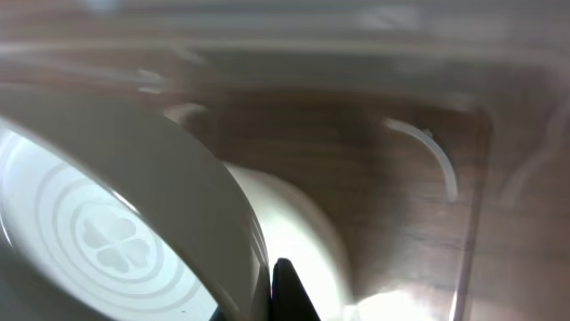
Operator: Estimate the distance between the camera and pixel (553,291). Give it in cm. No need to be exact.
Robot: 13 centimetres
Operator: What's the distance from my viewpoint to pixel (418,319) (cm)? No need to be exact.
Robot: 15 centimetres
Operator: Say the depth of pixel (309,174). Give it in cm. No need to be exact.
Robot: 15 centimetres
Operator: Let me know the depth of pixel (307,110). Give it in cm. No need to be exact.
Robot: 15 centimetres
Operator: Pixel (457,45) — depth (cm)? No need to be exact.
Robot: 13 centimetres
Operator: What's the z-distance of pixel (525,215) from the camera (cm)? No need to be exact.
Robot: 13 centimetres
Operator: Work out how far pixel (525,215) is from pixel (309,174). Give it in cm. No need to be exact.
Robot: 8 centimetres
Operator: How far back from the lens is pixel (253,34) (cm)? No need to be exact.
Robot: 15 centimetres
